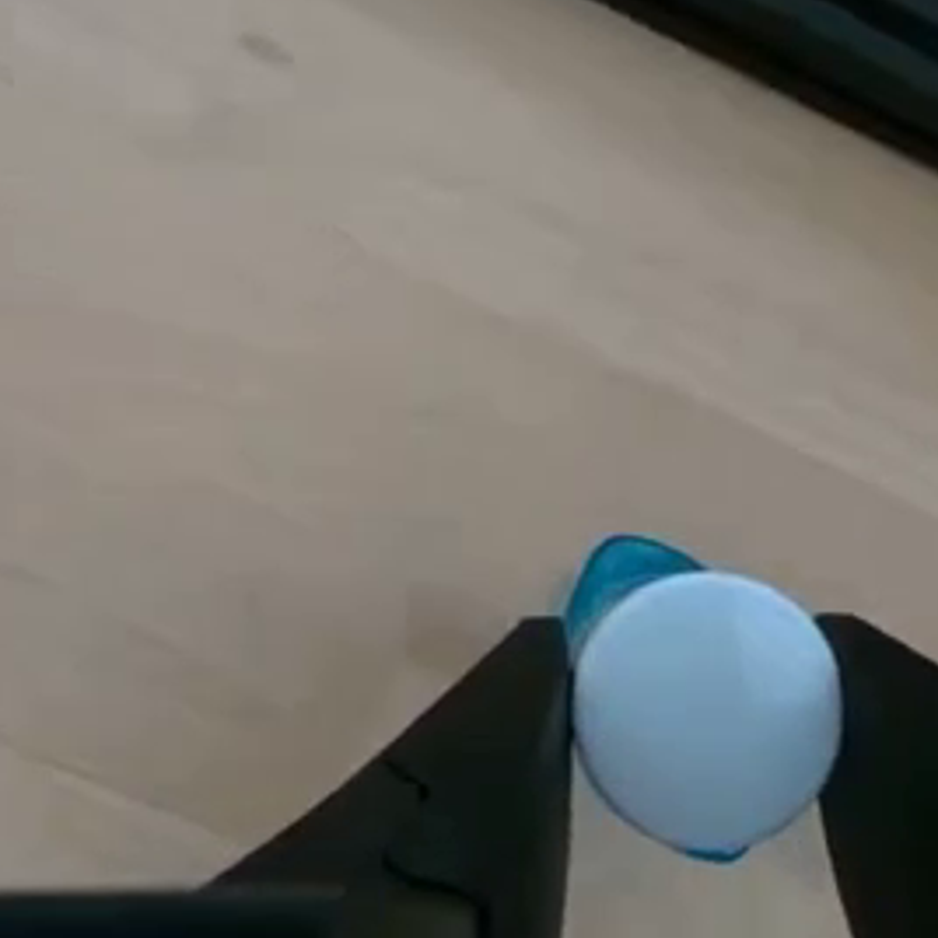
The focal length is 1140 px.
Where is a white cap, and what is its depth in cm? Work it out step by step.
Location: (701, 666)
Edge pixels: (707, 572), (707, 855)
Size in pixels = 855 - 572 = 283 px
Real size ≈ 2.2 cm
Distance = focal length * real size / size in pixels = 1140 * 2.2 / 283 = 8.9 cm
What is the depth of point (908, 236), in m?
0.216
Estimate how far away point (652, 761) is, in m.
0.089
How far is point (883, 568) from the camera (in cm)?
20.2
